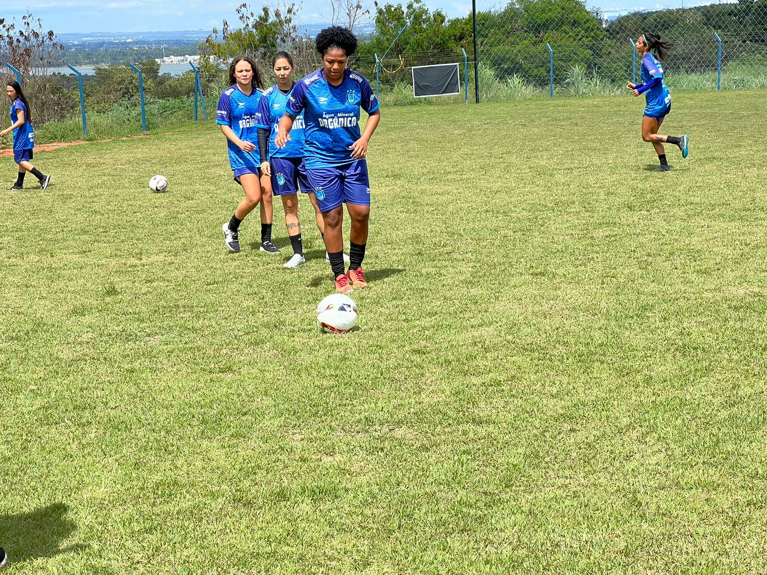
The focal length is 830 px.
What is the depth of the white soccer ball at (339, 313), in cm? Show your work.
Edge pixels: (316, 313), (357, 313)
Actual size ≈ 29.4 cm
Size in pixels = 357 - 316 = 41 px
Distance from the camera = focal length × actual size / size in pixels = 830 × 29.4 / 41 = 595.2 cm
